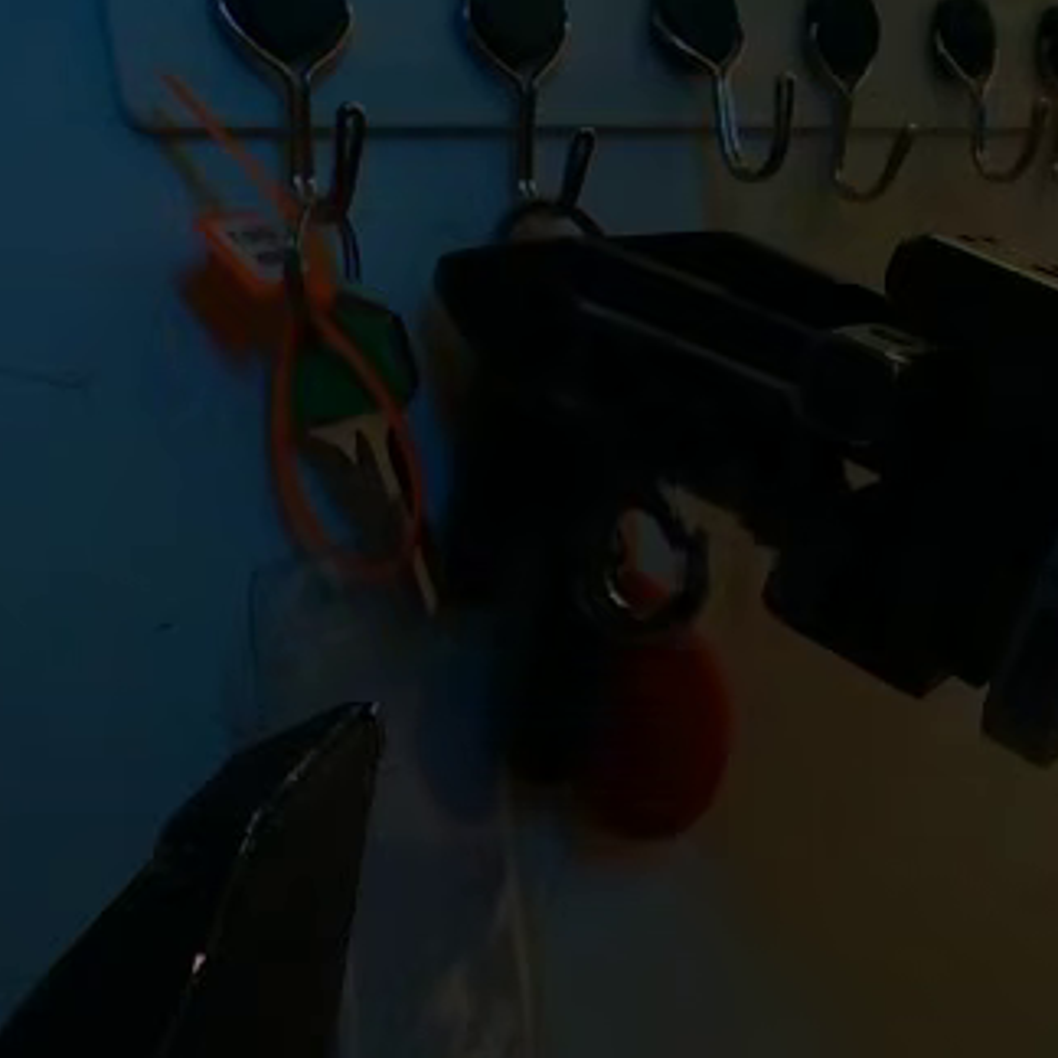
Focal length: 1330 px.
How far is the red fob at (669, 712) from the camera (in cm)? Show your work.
Actual size ≈ 3.5 cm
Endpoints: (628, 836), (696, 635)
Size in the image = sqrt((696 - 628)^2 + (836 - 635)^2) = 212 px
Distance = focal length * actual size / size in the image = 1330 * 3.5 / 212 = 22.0 cm
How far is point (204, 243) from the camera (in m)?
0.164
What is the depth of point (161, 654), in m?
0.168
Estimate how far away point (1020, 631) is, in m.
0.141
